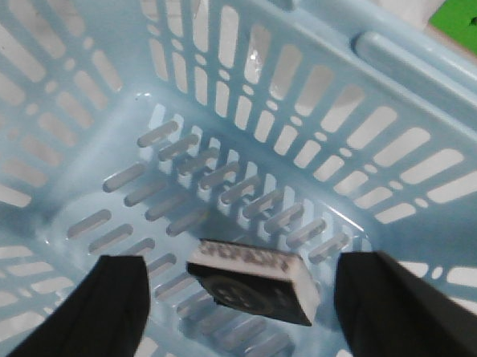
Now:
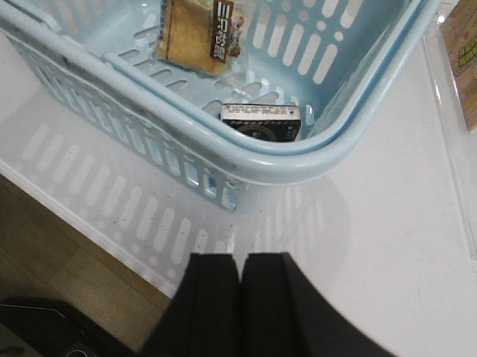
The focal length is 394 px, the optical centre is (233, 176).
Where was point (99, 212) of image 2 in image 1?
out of view
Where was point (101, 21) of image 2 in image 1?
[93, 130]
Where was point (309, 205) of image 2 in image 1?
out of view
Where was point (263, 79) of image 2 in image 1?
[306, 201]
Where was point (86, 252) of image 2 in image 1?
hidden
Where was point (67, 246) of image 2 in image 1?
hidden
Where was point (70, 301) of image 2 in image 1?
hidden
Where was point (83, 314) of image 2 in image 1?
hidden
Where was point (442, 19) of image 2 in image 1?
out of view
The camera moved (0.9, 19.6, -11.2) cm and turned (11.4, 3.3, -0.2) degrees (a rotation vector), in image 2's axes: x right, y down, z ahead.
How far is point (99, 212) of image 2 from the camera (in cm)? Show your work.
Same point in image 1: out of view, so can't triangulate
Estimated depth ≈ 36.8 cm
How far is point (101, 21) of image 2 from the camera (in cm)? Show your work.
Same point in image 1: (93, 130)
Lens distortion: small
Corrected for the turn = (93, 130) rotated by (-11.4, -3.3, 0.2) degrees = (67, 208)
Parallax in y = 208 - 21 = 187 px
Pixels from centre = 208 - 176 = 32 px
Depth = (focal length * move down - pixels from centre * move ahead) / parallax = (394 * 19.6 - 32 * (-11.2)) / 187 = (7722.4 - (-358.4)) / 187 = 8080.8 / 187 = 43.2 cm
